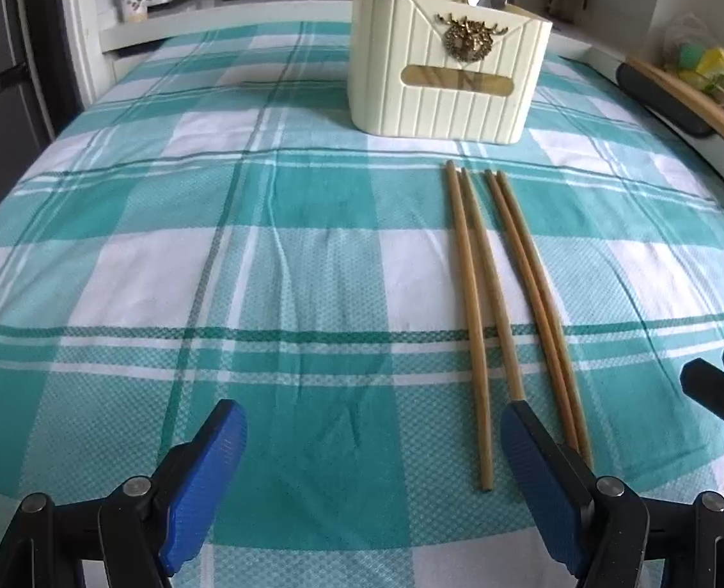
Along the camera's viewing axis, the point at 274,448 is 14.7 centimetres out.
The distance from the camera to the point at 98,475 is 12.7 centimetres.
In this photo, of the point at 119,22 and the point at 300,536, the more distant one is the point at 119,22.
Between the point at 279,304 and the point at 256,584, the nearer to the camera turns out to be the point at 256,584.
